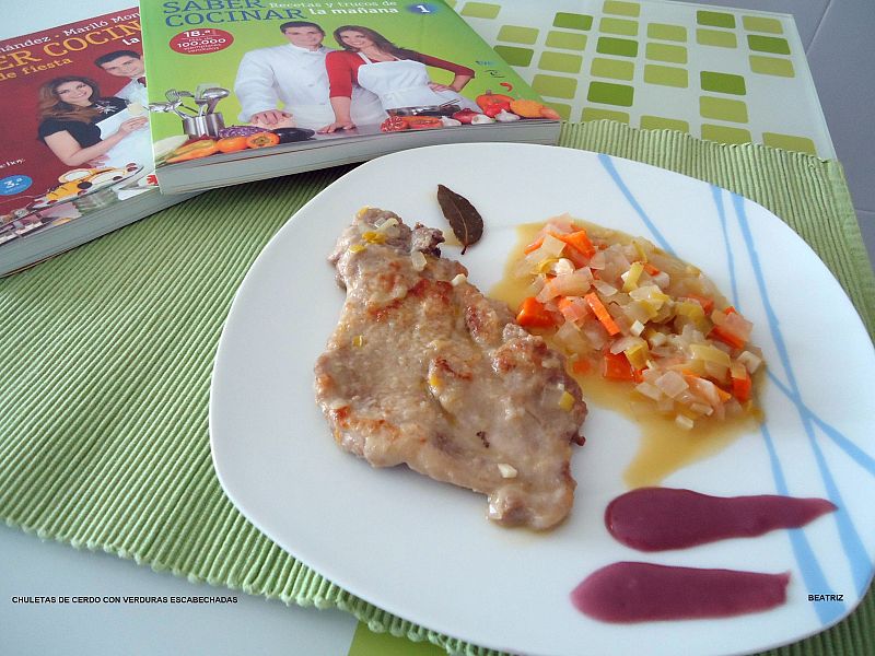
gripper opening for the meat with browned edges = 8.1 cm
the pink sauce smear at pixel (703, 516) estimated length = 8.4 cm
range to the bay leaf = 48.8 cm
